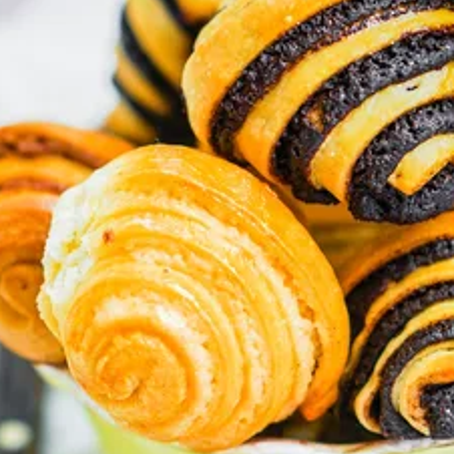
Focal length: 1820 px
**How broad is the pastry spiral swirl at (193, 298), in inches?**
approx. 3.1 in

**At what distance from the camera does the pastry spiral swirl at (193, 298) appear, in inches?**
approx. 16.5 in

